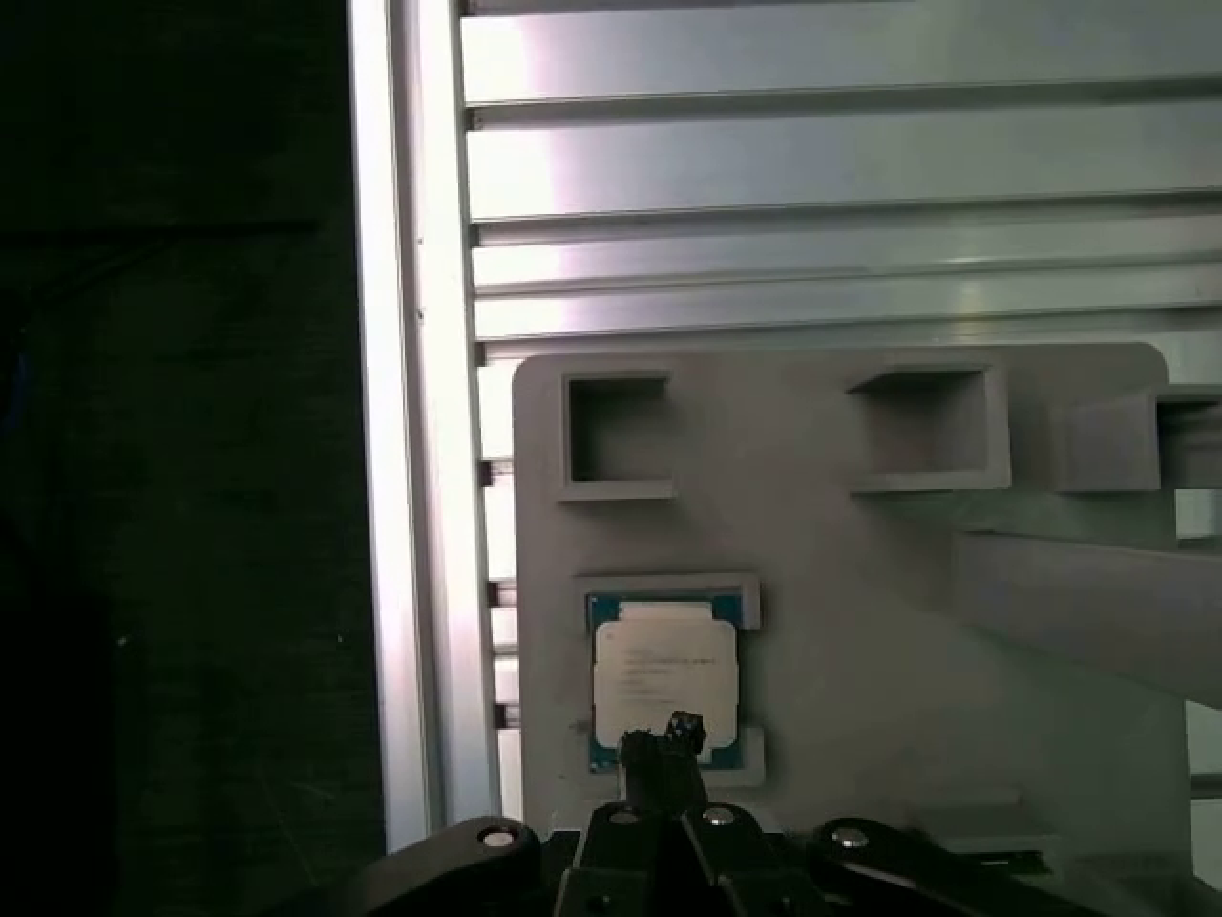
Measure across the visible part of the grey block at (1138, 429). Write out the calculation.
Physical span ≈ 2.7 cm
Edge pixels: (1138, 392), (1138, 490)
Apparent span = 490 − 392 = 98 px
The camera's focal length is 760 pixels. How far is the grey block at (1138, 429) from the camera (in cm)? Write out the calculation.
Depth = focal length × physical span ÷ apparent span = 760 × 2.7 ÷ 98 = 20.9 cm
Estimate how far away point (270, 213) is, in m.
1.09
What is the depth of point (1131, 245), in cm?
25.7
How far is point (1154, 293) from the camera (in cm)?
25.7
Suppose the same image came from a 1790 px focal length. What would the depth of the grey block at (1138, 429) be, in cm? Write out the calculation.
Depth = focal length × physical span ÷ apparent span = 1790 × 2.7 ÷ 98 = 49.3 cm
